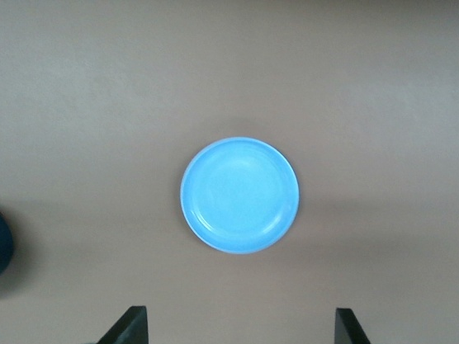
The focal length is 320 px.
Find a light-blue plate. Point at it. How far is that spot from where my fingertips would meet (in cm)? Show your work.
Where the fingertips would meet: pixel (244, 315), depth ≈ 16.4 cm
Light-blue plate: pixel (240, 195), depth ≈ 55.4 cm
Ahead = object depth − fingertip depth = 55.4 − 16.4 = 39.0 cm
Right of the fingertips ≈ -3.2 cm
Down from the fingertips ≈ -6.6 cm
Total distance = √(ahead² + right² + down²) = √(39.0² + (-3.2)² + (-6.6)²) = 39.7 cm
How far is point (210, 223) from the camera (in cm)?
55.6
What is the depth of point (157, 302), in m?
0.584
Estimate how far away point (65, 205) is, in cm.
53.5
